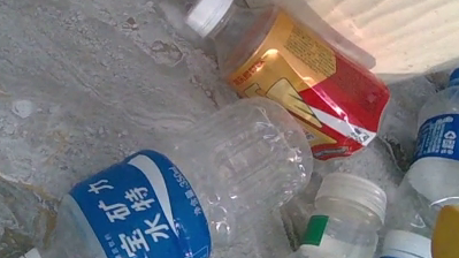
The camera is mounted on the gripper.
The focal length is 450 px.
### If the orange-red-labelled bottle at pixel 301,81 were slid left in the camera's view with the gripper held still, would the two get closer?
yes

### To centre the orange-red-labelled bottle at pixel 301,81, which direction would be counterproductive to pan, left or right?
left

